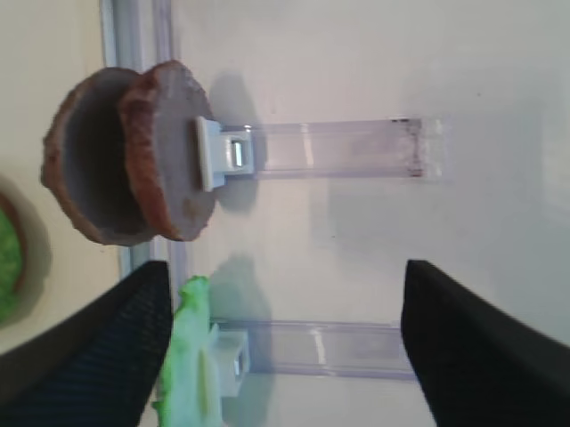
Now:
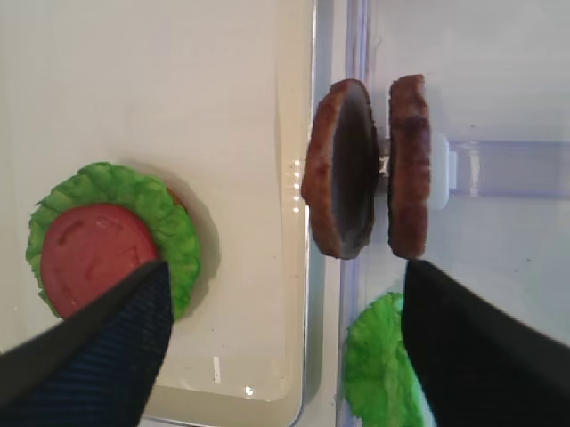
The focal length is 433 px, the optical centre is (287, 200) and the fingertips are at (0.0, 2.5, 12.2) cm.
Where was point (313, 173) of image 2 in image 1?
[48, 160]
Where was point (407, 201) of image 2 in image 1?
[139, 183]
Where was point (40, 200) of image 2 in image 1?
out of view
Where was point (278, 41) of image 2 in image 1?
[86, 36]
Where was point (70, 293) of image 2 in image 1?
out of view
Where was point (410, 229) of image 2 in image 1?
[150, 211]
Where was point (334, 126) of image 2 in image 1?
[69, 114]
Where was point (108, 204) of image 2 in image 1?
out of view
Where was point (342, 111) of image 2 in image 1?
[84, 99]
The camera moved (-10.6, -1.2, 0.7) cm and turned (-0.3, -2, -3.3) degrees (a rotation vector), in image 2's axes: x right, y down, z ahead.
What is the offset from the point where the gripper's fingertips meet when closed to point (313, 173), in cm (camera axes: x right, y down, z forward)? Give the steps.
In image 1: (48, 160)
Lens distortion: small
Corrected for the turn = (48, 160) rotated by (0.3, 2, 3.3) degrees = (70, 145)
Disparity in x = 70 - 313 = -243 px
Pixels from centre = 70 - 287 = -217 px
Depth = (focal length × move right - pixels from centre × move ahead) / disparity = (433 × (-10.6) - (-217) × 0.7) / (-243) = (-4589.8 - (-151.9)) / (-243) = -4437.9 / (-243) = 18.3 cm
Right of the camera = (x - centre x) × depth / focal length = (313 - 287) × 18.3 / 433 = 1.1 cm
Down from the camera = (y - centre y) × depth / focal length = (173 - 200) × 18.3 / 433 = -1.1 cm
Offset = (right, down, depth) - fingertips = (1.1, -1.1, 18.3) - (0.0, 2.5, 12.2) = (1.1, -3.6, 6.1) cm
Between the fingers? no
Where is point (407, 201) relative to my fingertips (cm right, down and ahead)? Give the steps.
In image 1: (139, 183)
Lens distortion: small
Corrected for the turn = (139, 183) rotated by (0.3, 2, 3.3) degrees = (157, 173)
Disparity in x = 157 - 407 = -250 px
Pixels from centre = 157 - 287 = -130 px
Depth = (focal length × move right - pixels from centre × move ahead) / disparity = (433 × (-10.6) - (-130) × 0.7) / (-250) = (-4589.8 - (-91)) / (-250) = -4498.8 / (-250) = 18.0 cm
Right of the camera = (x - centre x) × depth / focal length = (407 - 287) × 18.0 / 433 = 5.0 cm
Down from the camera = (y - centre y) × depth / focal length = (201 - 200) × 18.0 / 433 = 0.0 cm
Offset = (right, down, depth) - fingertips = (5.0, 0.0, 18.0) - (0.0, 2.5, 12.2) = (5.0, -2.5, 5.8) cm
Between the fingers? no
